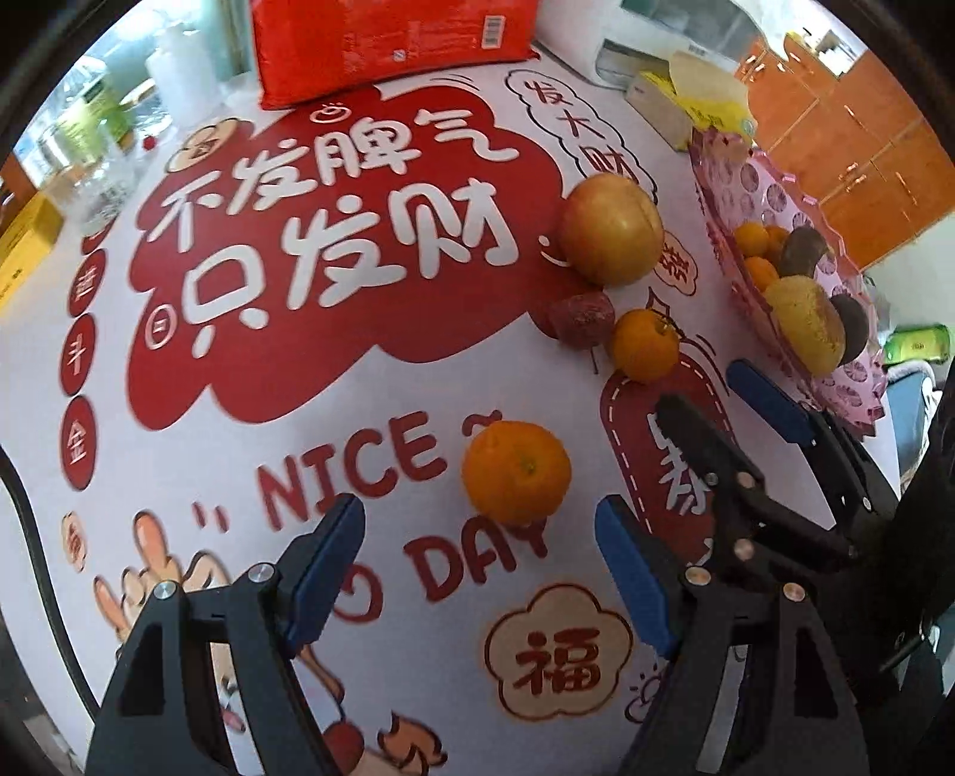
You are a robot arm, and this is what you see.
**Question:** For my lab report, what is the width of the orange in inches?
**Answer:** 1.8

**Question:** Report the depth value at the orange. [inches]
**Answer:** 5.5

